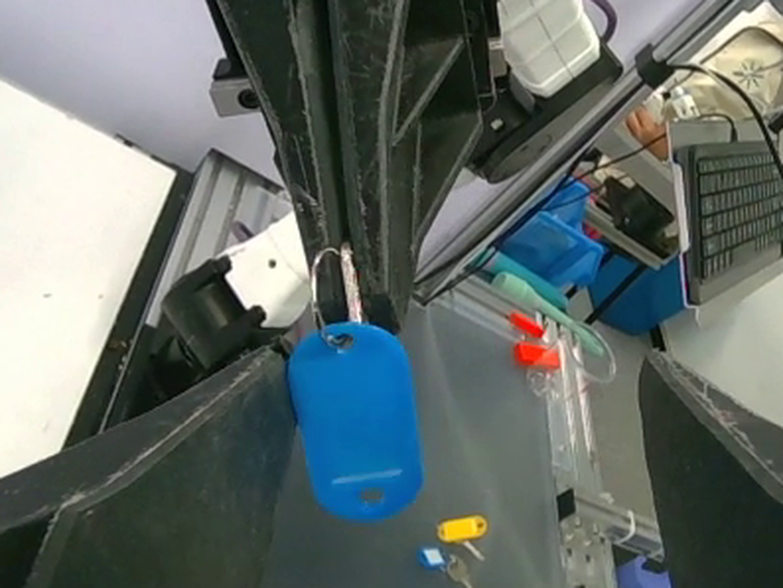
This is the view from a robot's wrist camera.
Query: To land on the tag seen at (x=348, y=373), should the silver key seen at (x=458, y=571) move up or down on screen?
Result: up
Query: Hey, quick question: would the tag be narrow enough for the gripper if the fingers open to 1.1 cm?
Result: no
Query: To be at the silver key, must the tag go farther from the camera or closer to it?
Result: farther
